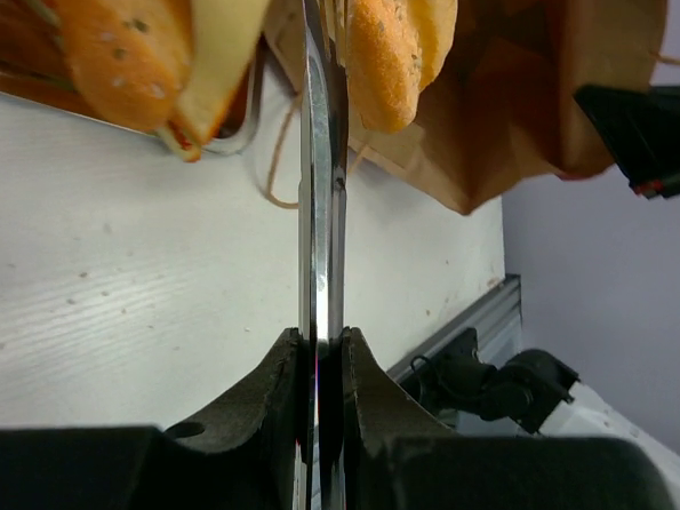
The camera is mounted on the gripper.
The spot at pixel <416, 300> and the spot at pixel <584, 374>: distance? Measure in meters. Roughly 0.428 m in a straight line.
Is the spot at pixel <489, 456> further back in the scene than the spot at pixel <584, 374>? no
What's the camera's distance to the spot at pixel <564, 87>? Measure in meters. The camera is 0.359 m from the spot at pixel <564, 87>.
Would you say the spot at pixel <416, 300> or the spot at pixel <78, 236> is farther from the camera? The spot at pixel <416, 300> lies farther out.
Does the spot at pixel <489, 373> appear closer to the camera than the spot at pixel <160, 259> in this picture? no
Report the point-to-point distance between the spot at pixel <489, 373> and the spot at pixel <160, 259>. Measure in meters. Estimated: 0.380 m.
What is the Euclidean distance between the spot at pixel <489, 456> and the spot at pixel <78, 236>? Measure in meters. Around 0.267 m, point to point.
